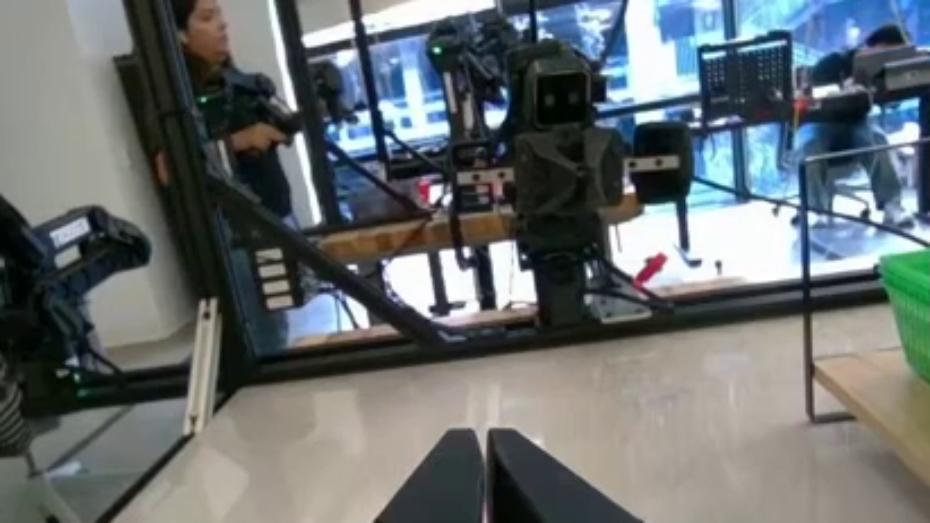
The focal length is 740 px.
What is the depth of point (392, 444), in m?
0.599
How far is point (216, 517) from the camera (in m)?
0.535
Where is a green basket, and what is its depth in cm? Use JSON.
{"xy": [910, 270], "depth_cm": 44.1}
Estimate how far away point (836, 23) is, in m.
2.890
